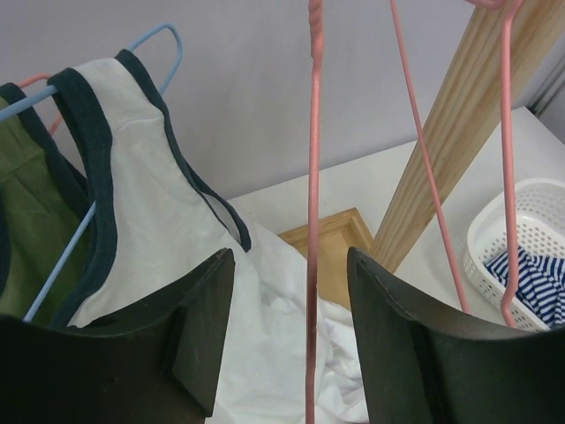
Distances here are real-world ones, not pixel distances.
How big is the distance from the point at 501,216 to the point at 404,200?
0.373 meters

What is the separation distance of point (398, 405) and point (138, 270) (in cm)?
24.3

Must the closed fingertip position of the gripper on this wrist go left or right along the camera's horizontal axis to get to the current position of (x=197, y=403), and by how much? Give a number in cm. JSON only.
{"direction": "left", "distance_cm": 2.6}

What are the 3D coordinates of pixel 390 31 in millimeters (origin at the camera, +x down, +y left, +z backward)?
(-262, -150, -494)

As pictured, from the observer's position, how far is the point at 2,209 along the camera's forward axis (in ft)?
0.756

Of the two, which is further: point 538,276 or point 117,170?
point 538,276

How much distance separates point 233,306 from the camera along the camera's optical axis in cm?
40.1

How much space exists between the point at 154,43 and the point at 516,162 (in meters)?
0.699

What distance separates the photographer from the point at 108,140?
213 millimetres

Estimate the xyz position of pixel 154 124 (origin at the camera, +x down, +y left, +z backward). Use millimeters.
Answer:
(-61, 93, -240)

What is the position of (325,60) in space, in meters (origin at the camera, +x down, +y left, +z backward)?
(-0.220, -0.056, -0.497)

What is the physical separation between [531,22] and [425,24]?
39.2cm

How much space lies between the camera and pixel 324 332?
1.504ft

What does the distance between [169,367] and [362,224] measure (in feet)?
1.738

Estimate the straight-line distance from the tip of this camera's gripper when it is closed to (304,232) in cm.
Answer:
43.4

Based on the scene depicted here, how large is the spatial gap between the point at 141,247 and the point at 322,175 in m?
0.476

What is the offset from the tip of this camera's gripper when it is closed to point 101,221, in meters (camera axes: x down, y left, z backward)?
(-0.013, 0.125, -0.079)

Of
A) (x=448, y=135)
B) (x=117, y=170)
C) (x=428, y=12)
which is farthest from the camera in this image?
(x=428, y=12)

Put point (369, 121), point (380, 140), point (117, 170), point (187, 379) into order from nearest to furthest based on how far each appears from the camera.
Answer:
point (187, 379), point (117, 170), point (369, 121), point (380, 140)

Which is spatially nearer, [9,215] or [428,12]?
[9,215]

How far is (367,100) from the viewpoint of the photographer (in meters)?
0.596

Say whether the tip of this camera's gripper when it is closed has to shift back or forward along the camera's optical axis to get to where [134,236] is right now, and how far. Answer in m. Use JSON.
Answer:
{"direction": "forward", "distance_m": 0.111}

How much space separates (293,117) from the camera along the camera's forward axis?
57.0 centimetres

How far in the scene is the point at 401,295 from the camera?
3.66 inches

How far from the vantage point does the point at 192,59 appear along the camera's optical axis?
16.90 inches

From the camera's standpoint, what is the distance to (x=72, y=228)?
0.988ft
